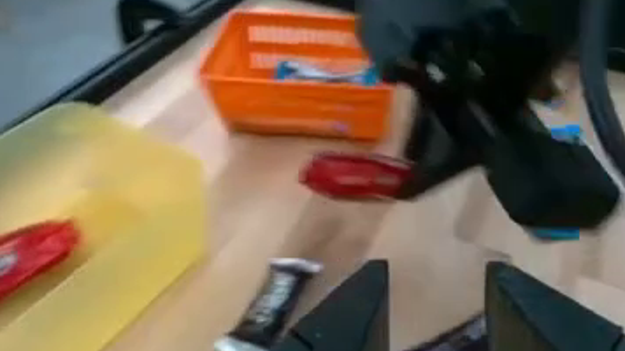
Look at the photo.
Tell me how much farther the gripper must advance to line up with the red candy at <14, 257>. 7.7 inches
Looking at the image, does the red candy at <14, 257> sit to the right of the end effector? no
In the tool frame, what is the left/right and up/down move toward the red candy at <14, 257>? left by 9.0 inches / down by 3.7 inches
